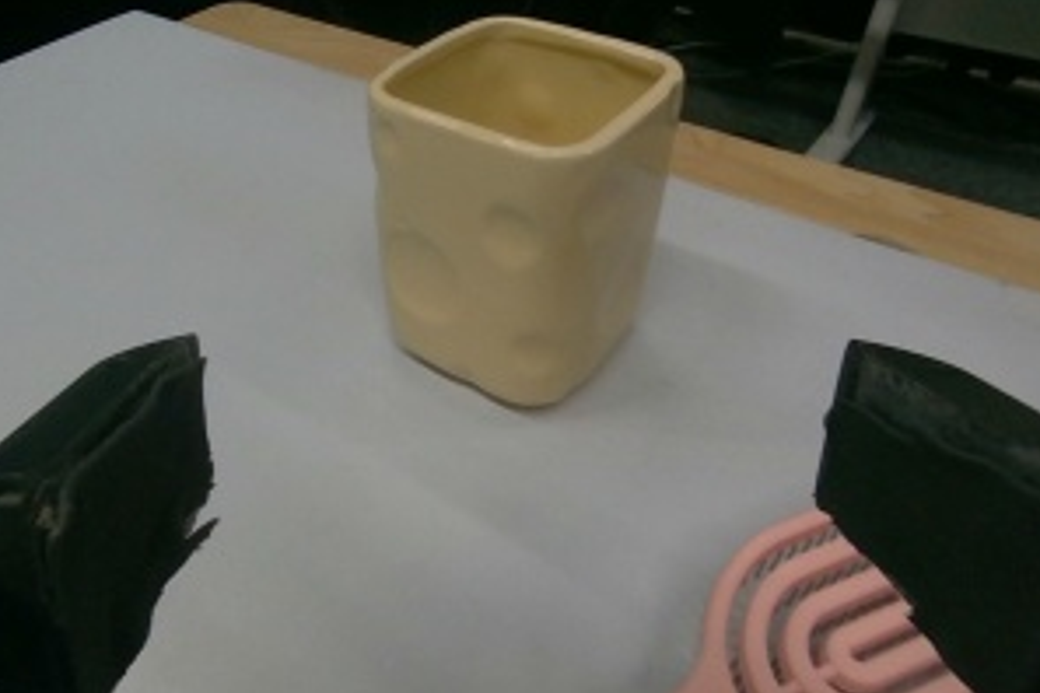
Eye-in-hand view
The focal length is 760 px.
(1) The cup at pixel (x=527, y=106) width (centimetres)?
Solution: Maybe 9.9 centimetres.
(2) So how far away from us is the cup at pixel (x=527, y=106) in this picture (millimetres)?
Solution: That's 288 millimetres.
